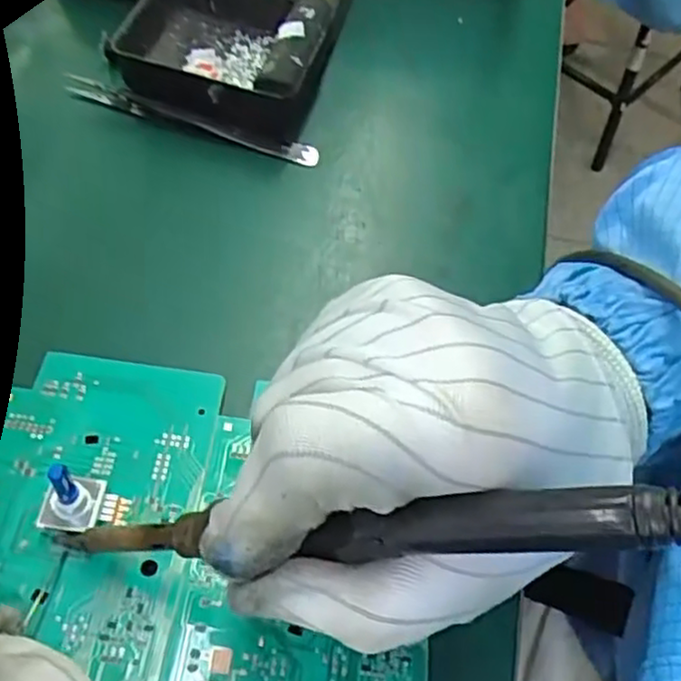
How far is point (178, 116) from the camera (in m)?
0.357
